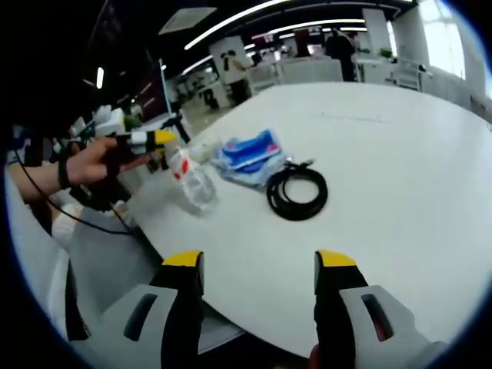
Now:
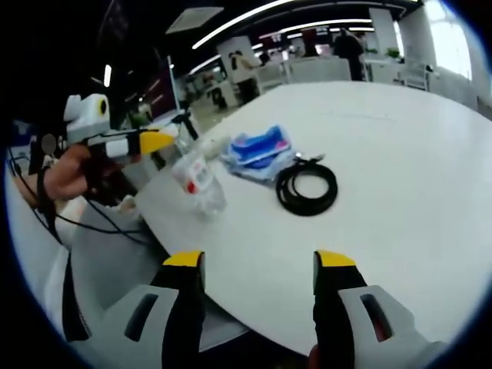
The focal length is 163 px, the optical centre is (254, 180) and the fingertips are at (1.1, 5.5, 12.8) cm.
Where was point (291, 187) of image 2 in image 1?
[282, 192]
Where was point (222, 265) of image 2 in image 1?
[217, 268]
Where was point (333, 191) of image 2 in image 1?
[323, 196]
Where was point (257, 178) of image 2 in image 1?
[249, 183]
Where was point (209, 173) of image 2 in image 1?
[203, 176]
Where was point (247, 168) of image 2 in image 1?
[238, 173]
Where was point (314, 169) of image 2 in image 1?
[304, 173]
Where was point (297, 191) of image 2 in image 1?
[288, 196]
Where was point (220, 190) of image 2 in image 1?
[214, 193]
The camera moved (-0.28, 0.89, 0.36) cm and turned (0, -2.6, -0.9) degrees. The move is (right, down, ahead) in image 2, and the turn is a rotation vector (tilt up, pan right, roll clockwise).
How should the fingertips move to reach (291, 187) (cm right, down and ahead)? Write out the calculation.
Same point in image 1: (282, 192)
Lens distortion: small
Corrected for the turn = (282, 192) rotated by (0, 2.6, 0.9) degrees = (289, 193)
Parallax in y = 193 − 187 = 6 px, too small to triangulate
Estimated depth ≈ 28.1 cm
Right of the camera ≈ 6.6 cm
Down from the camera ≈ 1.3 cm
Offset = (right, down, depth) − fingertips = (6.6, 1.3, 28.1) − (1.1, 5.5, 12.8) = (5.5, -4.2, 15.3) cm
Would the fingertips close on that exact spot? no
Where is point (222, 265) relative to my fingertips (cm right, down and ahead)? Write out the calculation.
Same point in image 1: (217, 268)
Lens distortion: too large to triangulate
Estimated depth ≈ 21.1 cm
Right of the camera ≈ -4.6 cm
Down from the camera ≈ 12.4 cm
Offset = (right, down, depth) − fingertips = (-4.6, 12.4, 21.1) − (1.1, 5.5, 12.8) = (-5.7, 6.9, 8.3) cm
Would the fingertips close on that exact spot? no
